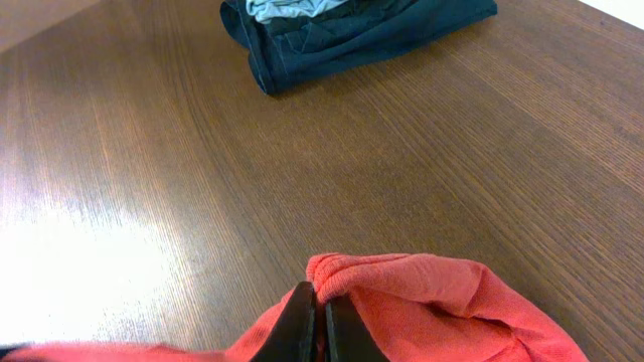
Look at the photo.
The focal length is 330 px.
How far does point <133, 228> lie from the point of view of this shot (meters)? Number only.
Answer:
0.316
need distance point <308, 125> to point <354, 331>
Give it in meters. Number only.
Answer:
0.286
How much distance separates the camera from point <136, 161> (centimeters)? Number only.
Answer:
36.0
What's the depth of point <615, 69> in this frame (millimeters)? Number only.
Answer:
295
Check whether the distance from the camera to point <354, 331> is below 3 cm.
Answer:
no
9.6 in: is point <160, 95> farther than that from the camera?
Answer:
yes
